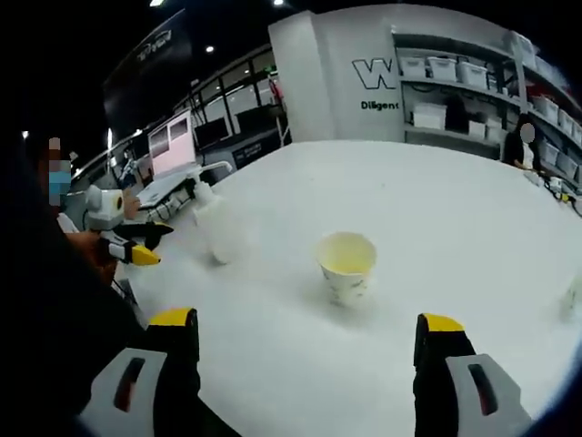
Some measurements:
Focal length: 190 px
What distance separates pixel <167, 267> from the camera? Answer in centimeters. 39.1 cm
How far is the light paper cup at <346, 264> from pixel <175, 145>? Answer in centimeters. 79.1 cm
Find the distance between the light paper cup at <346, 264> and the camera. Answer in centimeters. 24.4 cm
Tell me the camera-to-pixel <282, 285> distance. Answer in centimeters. 30.0 cm
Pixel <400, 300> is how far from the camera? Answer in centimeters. 22.9 cm
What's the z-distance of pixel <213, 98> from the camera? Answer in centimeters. 344.5 cm
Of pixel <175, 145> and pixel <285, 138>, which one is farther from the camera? Pixel <285, 138>
